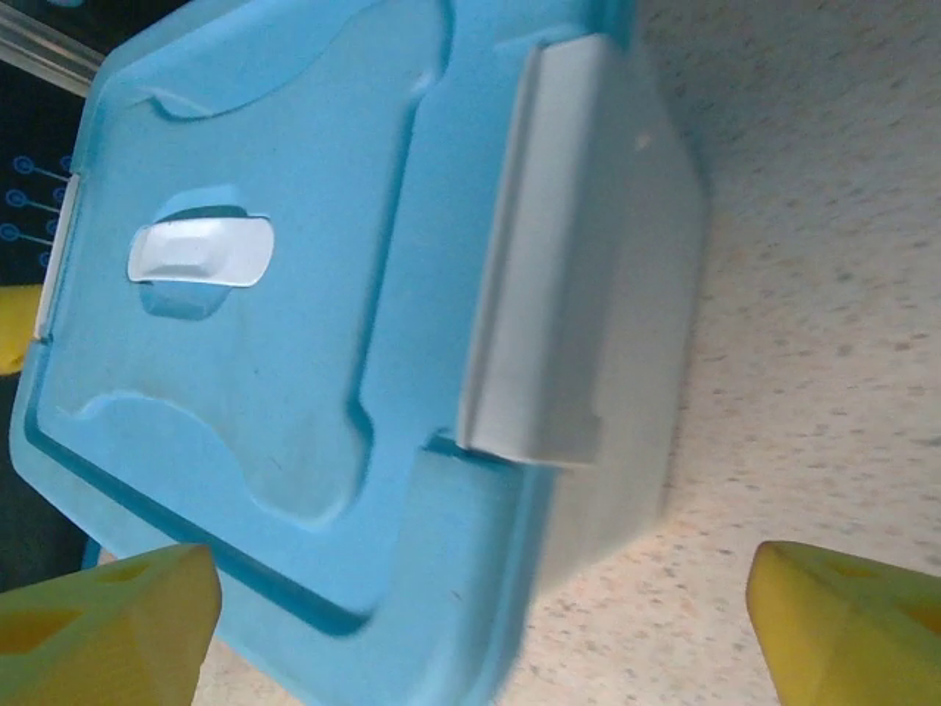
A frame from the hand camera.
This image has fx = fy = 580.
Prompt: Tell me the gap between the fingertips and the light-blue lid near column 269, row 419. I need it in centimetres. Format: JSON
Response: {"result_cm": 10.3}

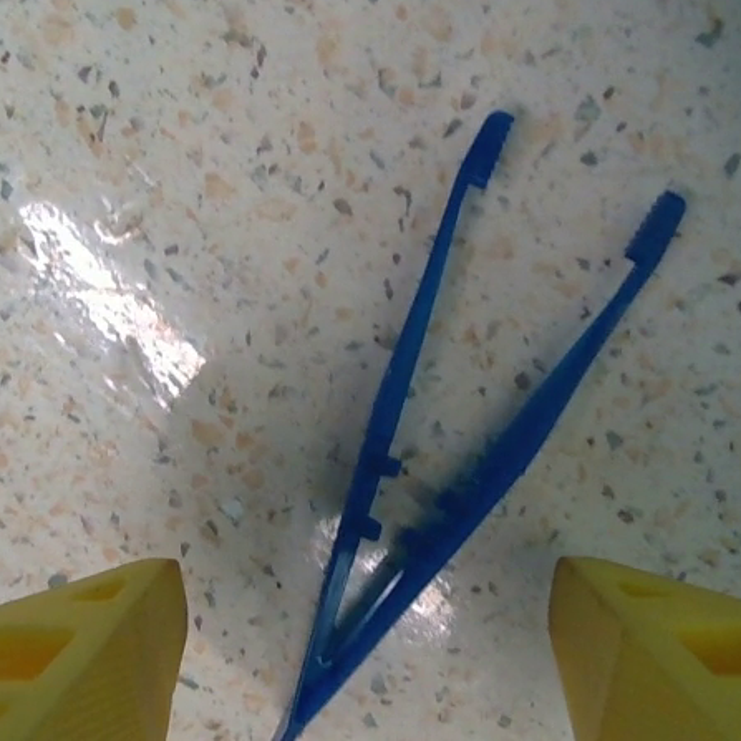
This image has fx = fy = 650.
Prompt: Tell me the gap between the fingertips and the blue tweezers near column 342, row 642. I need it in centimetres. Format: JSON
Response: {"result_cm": 2.0}

